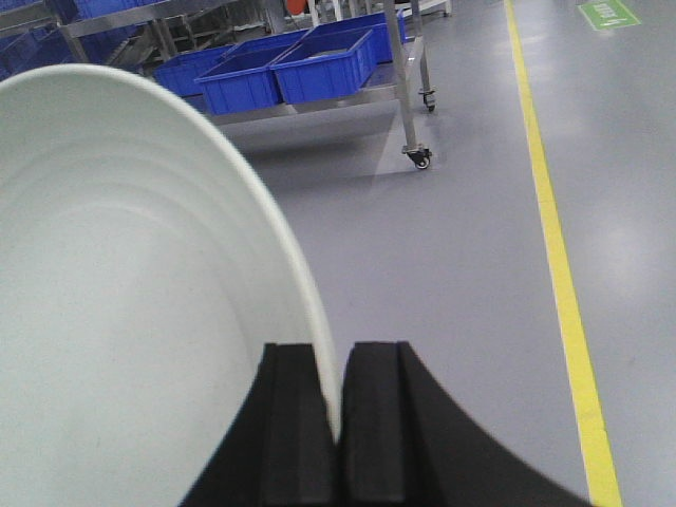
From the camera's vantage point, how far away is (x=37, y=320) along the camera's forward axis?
20.3 centimetres

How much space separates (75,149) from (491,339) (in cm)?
134.8

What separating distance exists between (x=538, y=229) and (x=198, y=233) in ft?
5.70

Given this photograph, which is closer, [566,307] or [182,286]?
[182,286]

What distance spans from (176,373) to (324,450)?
99mm

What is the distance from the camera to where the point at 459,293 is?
1.57 m

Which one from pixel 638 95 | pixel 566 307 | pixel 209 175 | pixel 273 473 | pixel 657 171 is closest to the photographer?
pixel 273 473

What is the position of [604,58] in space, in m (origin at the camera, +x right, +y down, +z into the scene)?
(1.461, -0.967, 2.908)

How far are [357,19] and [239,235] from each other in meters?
2.67

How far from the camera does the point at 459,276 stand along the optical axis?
1641 mm

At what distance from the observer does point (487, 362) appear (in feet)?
4.37

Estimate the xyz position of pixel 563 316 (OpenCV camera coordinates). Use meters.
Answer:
(0.598, 0.217, 1.402)

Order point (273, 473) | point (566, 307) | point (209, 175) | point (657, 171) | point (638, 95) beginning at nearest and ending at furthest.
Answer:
1. point (273, 473)
2. point (209, 175)
3. point (566, 307)
4. point (657, 171)
5. point (638, 95)

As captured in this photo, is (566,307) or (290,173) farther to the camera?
(290,173)

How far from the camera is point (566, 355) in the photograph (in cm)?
129.5

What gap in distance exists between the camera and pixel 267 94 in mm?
2220

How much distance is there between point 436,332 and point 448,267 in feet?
0.96

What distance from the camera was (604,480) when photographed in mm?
1028

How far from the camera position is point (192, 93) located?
2.77 metres

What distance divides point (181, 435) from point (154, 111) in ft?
0.33

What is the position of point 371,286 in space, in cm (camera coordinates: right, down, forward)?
(10.8, 16.9, 170.2)

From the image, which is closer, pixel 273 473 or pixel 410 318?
pixel 273 473

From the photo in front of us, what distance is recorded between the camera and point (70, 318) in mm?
198
